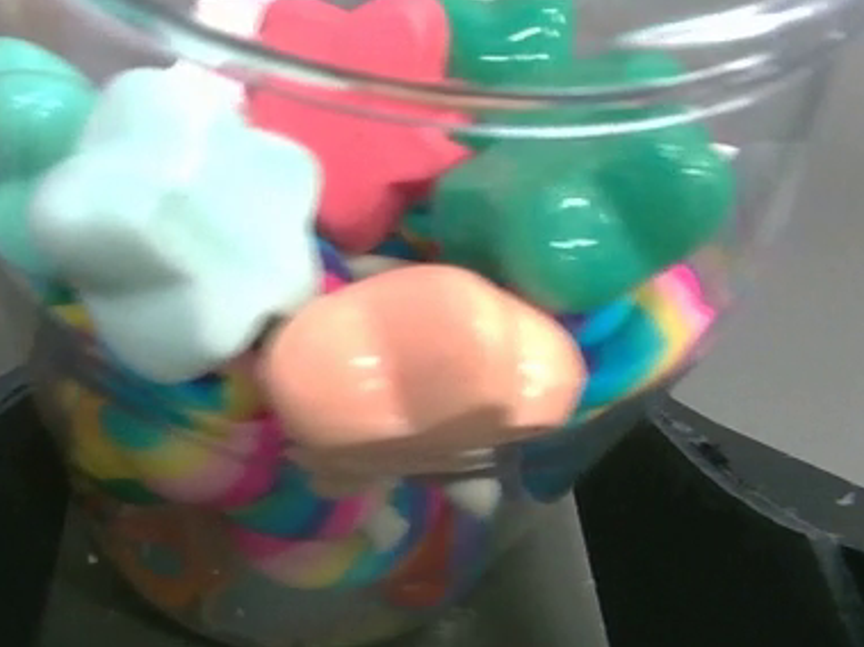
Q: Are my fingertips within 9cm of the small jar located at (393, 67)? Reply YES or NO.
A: YES
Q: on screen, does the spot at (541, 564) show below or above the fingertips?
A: below
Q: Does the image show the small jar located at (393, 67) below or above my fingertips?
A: above
